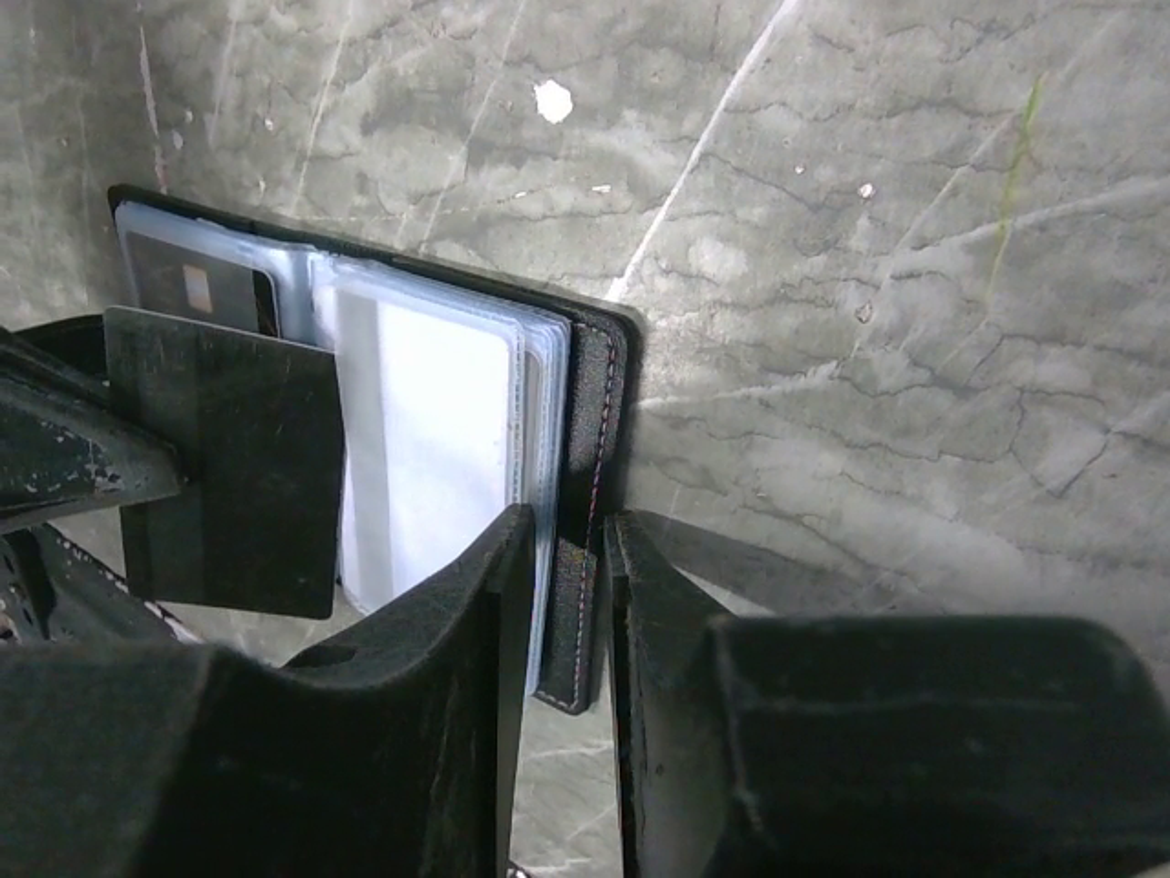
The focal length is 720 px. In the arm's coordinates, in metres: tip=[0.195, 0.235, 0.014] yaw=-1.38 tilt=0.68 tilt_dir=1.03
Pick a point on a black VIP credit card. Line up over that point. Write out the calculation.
Black VIP credit card: at (189, 284)
Spot straight below the gripper: (583, 515)
Offset right in the picture: about -0.112 m
Offset up in the picture: about 0.035 m
Picture right, in the arm's axes = (cos(yaw), sin(yaw)) = (cos(-1.38), sin(-1.38)) = (0.190, -0.982)
Picture up, in the arm's axes = (-sin(yaw), cos(yaw)) = (0.982, 0.190)
Move = offset right * picture right + offset up * picture up = -0.112 * (0.190, -0.982) + 0.035 * (0.982, 0.190) = (0.013, 0.117) m
Goal = tip + move = (0.195, 0.235) + (0.013, 0.117) = (0.208, 0.352) m
Distance to move = sqrt(0.013^2 + 0.117^2) = 0.118 m
Lined up before the move (within 0.02 m)? 0.118 >= 0.02, so no
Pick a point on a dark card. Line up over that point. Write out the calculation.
Dark card: at (245, 403)
Spot straight below the gripper: (583, 515)
Offset right in the picture: about -0.083 m
Offset up in the picture: about 0.013 m
Picture right, in the arm's axes = (cos(yaw), sin(yaw)) = (cos(-1.38), sin(-1.38)) = (0.190, -0.982)
Picture up, in the arm's axes = (-sin(yaw), cos(yaw)) = (0.982, 0.190)
Move = offset right * picture right + offset up * picture up = -0.083 * (0.190, -0.982) + 0.013 * (0.982, 0.190) = (-0.003, 0.084) m
Goal = tip + move = (0.195, 0.235) + (-0.003, 0.084) = (0.192, 0.319) m
Distance to move = sqrt((-0.003)^2 + 0.084^2) = 0.084 m
Lined up before the move (within 0.02 m)? 0.084 >= 0.02, so no
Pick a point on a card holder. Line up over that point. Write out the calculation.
Card holder: at (604, 337)
Spot straight below the gripper: (583, 515)
Offset right in the picture: about 0.003 m
Offset up in the picture: about 0.038 m
Picture right, in the arm's axes = (cos(yaw), sin(yaw)) = (cos(-1.38), sin(-1.38)) = (0.190, -0.982)
Picture up, in the arm's axes = (-sin(yaw), cos(yaw)) = (0.982, 0.190)
Move = offset right * picture right + offset up * picture up = 0.003 * (0.190, -0.982) + 0.038 * (0.982, 0.190) = (0.038, 0.004) m
Goal = tip + move = (0.195, 0.235) + (0.038, 0.004) = (0.233, 0.239) m
Distance to move = sqrt(0.038^2 + 0.004^2) = 0.038 m
Lined up before the move (within 0.02 m)? 0.038 >= 0.02, so no
